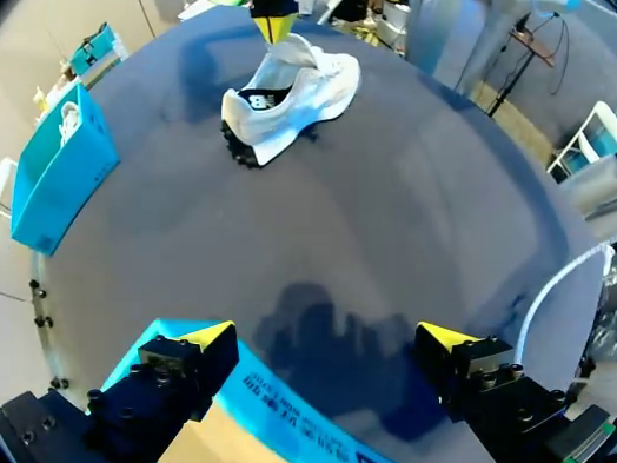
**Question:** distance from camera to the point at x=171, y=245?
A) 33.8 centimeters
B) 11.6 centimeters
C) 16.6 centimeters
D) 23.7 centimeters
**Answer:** A

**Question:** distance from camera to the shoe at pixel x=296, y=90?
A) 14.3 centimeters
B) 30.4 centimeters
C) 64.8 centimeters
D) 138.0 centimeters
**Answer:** B

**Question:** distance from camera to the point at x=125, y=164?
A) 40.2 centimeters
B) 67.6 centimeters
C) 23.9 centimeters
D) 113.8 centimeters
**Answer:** A

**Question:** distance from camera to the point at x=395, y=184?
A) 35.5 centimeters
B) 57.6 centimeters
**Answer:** A

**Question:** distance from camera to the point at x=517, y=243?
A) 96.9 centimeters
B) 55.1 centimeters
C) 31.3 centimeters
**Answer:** C

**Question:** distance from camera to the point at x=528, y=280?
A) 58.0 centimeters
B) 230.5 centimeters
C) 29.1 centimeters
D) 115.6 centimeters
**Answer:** C

